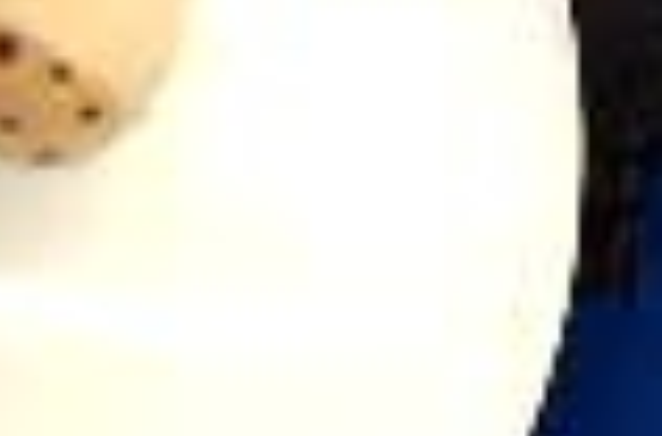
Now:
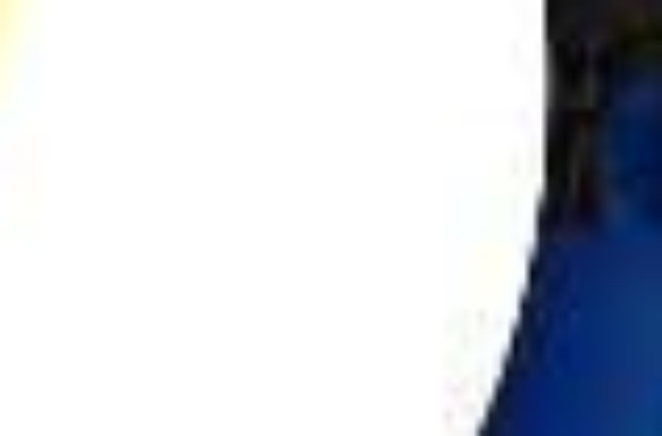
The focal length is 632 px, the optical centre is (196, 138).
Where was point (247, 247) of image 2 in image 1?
[325, 263]
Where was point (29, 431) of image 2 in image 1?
[142, 397]
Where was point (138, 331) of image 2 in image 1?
[236, 322]
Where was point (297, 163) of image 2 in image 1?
[367, 199]
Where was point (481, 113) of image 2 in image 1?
[520, 174]
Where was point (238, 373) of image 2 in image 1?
[313, 371]
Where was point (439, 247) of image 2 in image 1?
[483, 286]
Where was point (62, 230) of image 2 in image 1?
[185, 231]
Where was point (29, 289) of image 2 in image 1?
[155, 275]
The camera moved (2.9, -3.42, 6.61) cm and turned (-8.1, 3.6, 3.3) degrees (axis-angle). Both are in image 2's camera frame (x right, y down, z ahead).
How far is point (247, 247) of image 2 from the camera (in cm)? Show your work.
In image 1: (325, 263)
Lens distortion: small
With the camera's turn undone = (325, 263) rotated by (8.1, -3.6, -3.3) degrees = (286, 165)
Shift in y = 165 - 247 = -82 px
Pixels from centre = 165 - 138 = 27 px
Depth = (focal length · move down - pixels from centre · move ahead) / shift = (632 · (-3.42) - 27 · 6.61) / (-82) = (-2161.44 - 178.47) / (-82) = -2339.91 / (-82) = 28.5 cm
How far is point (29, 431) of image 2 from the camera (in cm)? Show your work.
In image 1: (142, 397)
Lens distortion: too large to triangulate
Depth by eye ≈ 23.7 cm
